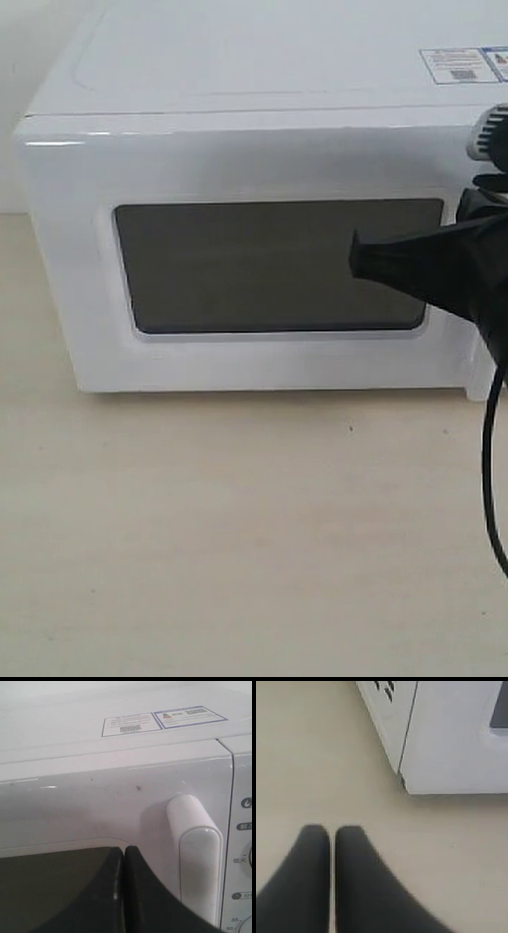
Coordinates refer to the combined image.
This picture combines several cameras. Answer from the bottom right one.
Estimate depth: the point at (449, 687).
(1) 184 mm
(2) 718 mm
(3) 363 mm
3
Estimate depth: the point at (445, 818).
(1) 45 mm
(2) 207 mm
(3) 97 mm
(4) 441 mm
4
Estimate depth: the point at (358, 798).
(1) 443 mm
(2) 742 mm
1
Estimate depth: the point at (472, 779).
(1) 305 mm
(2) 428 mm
2
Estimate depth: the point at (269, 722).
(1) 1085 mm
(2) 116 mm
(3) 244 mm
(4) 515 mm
4
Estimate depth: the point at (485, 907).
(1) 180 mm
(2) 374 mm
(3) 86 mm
2
